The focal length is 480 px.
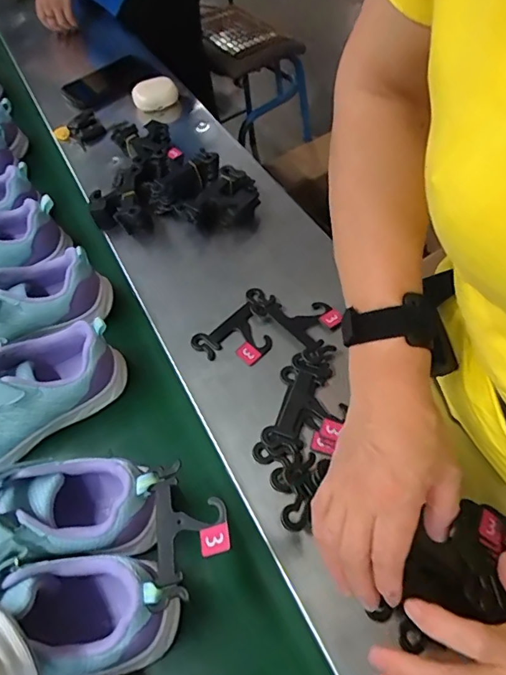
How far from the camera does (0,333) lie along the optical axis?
1.721ft

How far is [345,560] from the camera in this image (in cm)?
30.6

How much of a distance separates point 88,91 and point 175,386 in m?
0.654

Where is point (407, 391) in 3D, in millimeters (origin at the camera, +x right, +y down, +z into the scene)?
(98, 34, 310)

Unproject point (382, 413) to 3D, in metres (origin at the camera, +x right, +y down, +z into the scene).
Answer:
(0.082, 0.048, 0.310)

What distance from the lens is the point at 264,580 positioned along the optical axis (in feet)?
1.393

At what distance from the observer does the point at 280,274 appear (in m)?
0.561

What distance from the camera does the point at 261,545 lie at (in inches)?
17.25

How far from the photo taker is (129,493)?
0.379 metres

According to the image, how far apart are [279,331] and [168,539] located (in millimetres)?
245

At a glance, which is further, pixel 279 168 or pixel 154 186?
pixel 279 168

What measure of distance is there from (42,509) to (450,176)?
1.225ft

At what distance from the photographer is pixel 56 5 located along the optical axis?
96.2cm

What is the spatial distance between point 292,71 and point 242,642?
4.642 feet

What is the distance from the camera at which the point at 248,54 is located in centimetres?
128.8

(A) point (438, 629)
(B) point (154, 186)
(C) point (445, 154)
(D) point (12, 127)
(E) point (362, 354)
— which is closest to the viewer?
(C) point (445, 154)

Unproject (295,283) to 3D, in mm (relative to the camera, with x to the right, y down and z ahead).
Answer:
(48, -61, 549)

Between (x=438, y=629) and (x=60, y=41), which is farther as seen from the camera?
(x=60, y=41)

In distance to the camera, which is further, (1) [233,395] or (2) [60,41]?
(2) [60,41]

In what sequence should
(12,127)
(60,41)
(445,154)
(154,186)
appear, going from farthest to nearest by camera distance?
1. (60,41)
2. (12,127)
3. (154,186)
4. (445,154)

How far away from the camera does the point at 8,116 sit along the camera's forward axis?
2.517 feet

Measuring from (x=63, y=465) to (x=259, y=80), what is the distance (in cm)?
153.5

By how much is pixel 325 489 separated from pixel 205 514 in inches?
6.61
